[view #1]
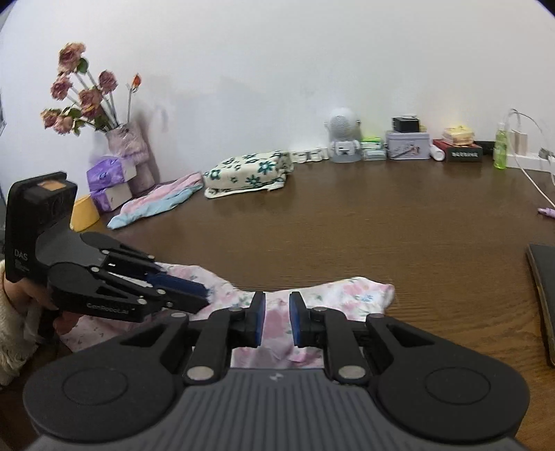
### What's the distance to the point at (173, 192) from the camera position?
about 58.6cm

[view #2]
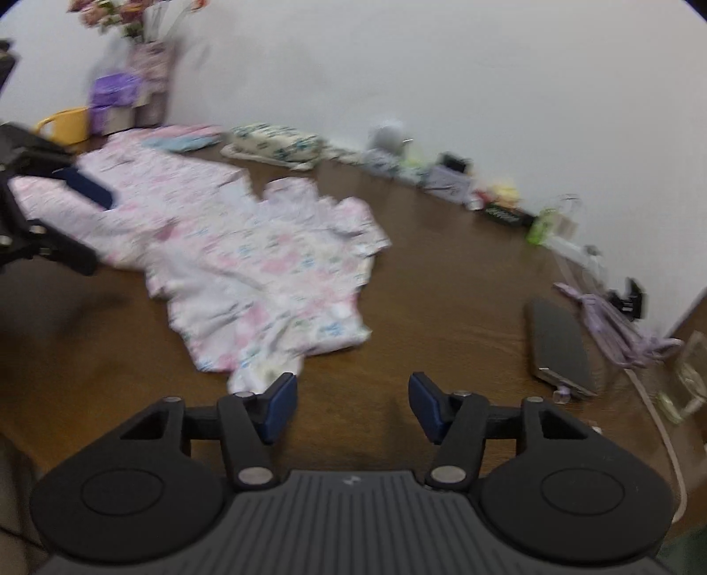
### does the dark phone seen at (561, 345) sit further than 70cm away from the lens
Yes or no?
no

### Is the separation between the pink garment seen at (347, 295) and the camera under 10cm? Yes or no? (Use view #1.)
no

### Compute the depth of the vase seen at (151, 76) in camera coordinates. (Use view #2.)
about 57.8cm

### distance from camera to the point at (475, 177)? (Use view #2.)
about 74.0cm

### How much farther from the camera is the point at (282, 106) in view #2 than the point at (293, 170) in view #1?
10.9cm

